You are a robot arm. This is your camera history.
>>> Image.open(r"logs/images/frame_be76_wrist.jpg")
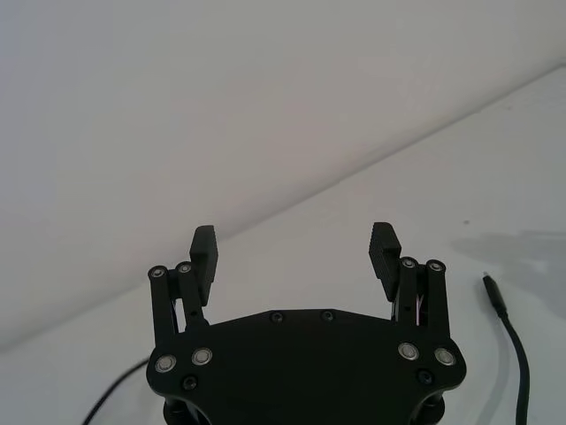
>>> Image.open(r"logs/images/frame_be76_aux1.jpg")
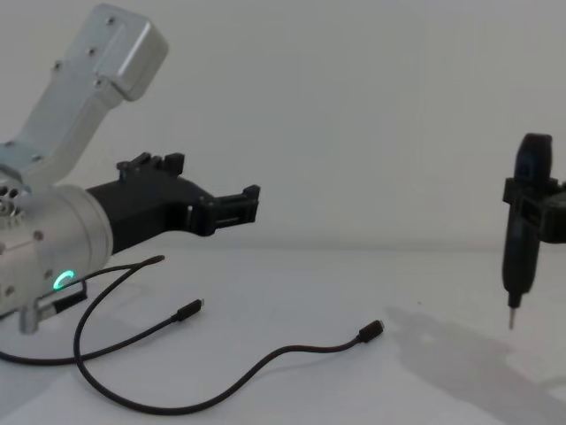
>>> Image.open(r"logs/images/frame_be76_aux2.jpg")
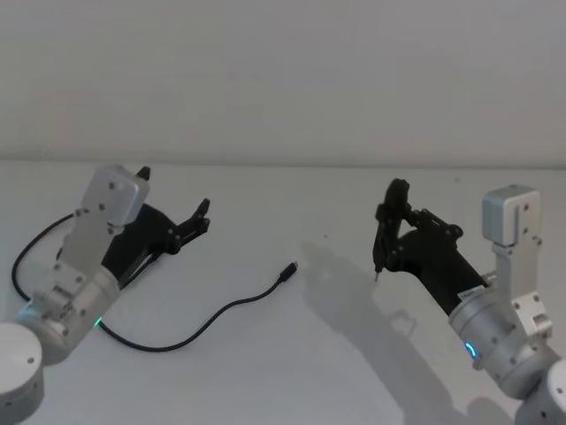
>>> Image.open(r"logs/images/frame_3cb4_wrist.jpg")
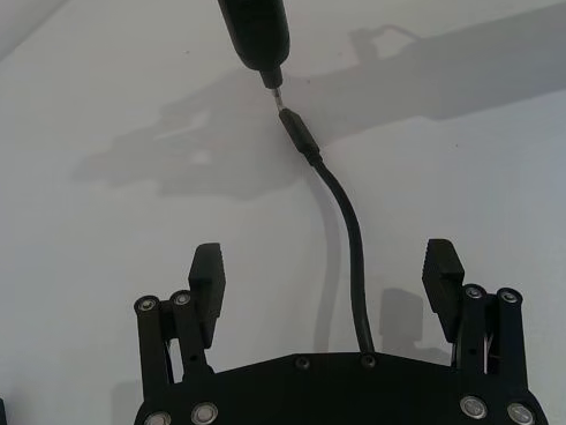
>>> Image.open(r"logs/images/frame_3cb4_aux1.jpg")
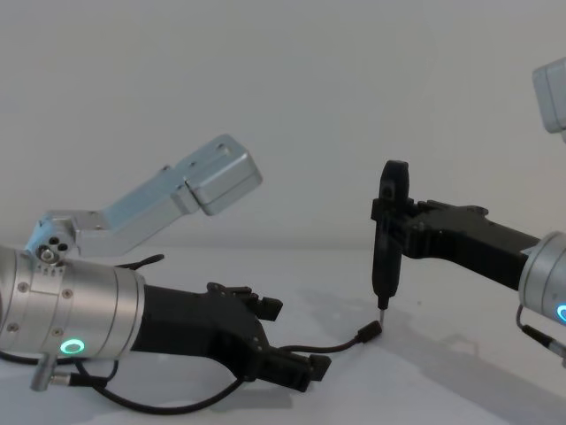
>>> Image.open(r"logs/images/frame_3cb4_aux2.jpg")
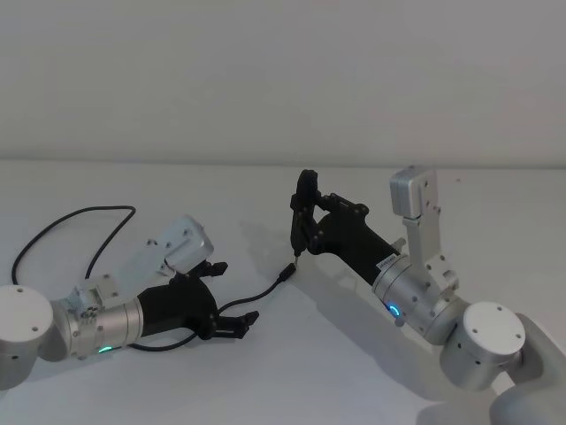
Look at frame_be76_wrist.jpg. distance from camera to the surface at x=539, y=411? 23.6 cm
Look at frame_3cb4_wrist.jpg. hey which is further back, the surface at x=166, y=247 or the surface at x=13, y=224 the surface at x=13, y=224
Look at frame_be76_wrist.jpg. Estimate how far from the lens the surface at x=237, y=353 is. 10.5 cm
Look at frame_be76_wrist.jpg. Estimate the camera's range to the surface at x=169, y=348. 10.8 cm
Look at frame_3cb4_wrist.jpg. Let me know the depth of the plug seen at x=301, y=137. 24.2 cm
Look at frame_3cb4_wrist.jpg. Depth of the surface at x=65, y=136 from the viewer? 30.9 cm
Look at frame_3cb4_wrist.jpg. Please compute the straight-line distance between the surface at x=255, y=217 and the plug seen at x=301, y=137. 4.9 cm
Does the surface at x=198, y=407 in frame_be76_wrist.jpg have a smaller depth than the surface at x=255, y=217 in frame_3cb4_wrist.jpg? yes
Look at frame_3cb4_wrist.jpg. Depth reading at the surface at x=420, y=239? 20.0 cm
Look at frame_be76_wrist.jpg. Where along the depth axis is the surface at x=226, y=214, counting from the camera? 45.9 cm
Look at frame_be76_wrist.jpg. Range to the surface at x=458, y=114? 60.6 cm
